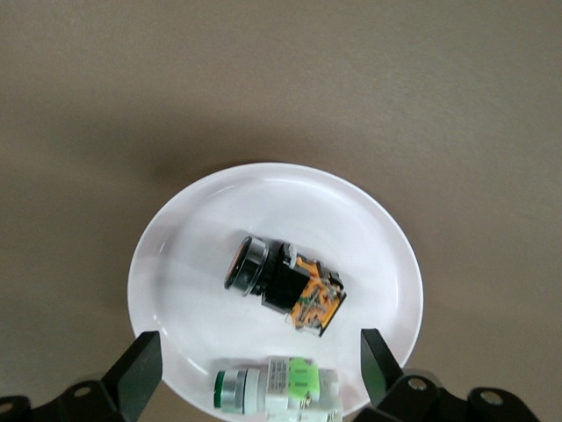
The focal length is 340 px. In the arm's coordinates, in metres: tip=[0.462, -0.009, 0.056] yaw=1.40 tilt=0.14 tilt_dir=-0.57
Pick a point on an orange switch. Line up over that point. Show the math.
Orange switch: pixel (281, 285)
Where the gripper would land: (266, 302)
Offset right in the image ~ 0.009 m
Offset up in the image ~ 0.011 m
Image right, in the arm's axes = (cos(yaw), sin(yaw)) = (cos(1.40), sin(1.40)) = (0.170, 0.985)
Image up, in the arm's axes = (-sin(yaw), cos(yaw)) = (-0.985, 0.170)
Move = offset right * image right + offset up * image up = 0.009 * (0.170, 0.985) + 0.011 * (-0.985, 0.170) = (-0.009, 0.011) m
Goal = tip + move = (0.462, -0.009) + (-0.009, 0.011) = (0.453, 0.002) m
Distance to move = sqrt((-0.009)**2 + 0.011**2) = 0.014 m
Lined up before moving (within 0.02 m)? 0.014 < 0.02, so yes
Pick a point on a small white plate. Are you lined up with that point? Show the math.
Small white plate: pixel (281, 188)
Where the gripper would land: (266, 302)
Offset right in the image ~ 0.009 m
Offset up in the image ~ 0.061 m
Image right, in the arm's axes = (cos(yaw), sin(yaw)) = (cos(1.40), sin(1.40)) = (0.170, 0.985)
Image up, in the arm's axes = (-sin(yaw), cos(yaw)) = (-0.985, 0.170)
Move = offset right * image right + offset up * image up = 0.009 * (0.170, 0.985) + 0.061 * (-0.985, 0.170) = (-0.059, 0.019) m
Goal = tip + move = (0.462, -0.009) + (-0.059, 0.019) = (0.403, 0.010) m
Distance to move = sqrt((-0.059)**2 + 0.019**2) = 0.062 m
Lined up (within 0.02 m)? 0.062 >= 0.02, so no
